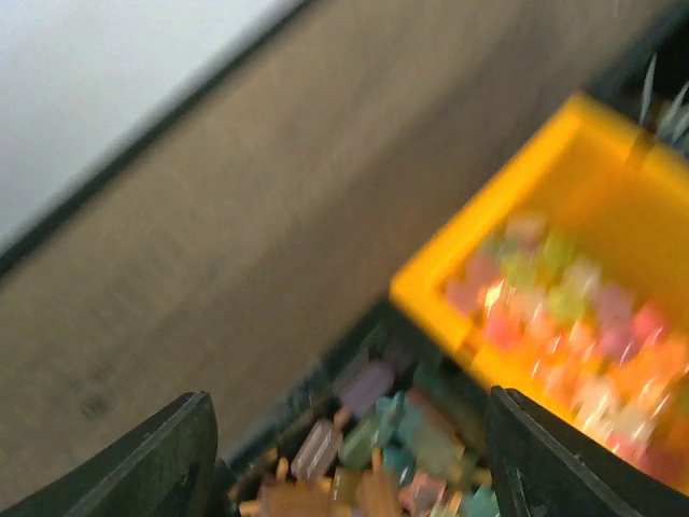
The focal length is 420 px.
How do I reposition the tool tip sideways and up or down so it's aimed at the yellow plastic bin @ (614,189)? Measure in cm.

right: 11.8 centimetres and up: 2.3 centimetres

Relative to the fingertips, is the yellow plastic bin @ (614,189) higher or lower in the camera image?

higher

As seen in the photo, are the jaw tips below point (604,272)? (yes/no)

yes

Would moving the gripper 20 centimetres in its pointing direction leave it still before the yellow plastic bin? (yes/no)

no

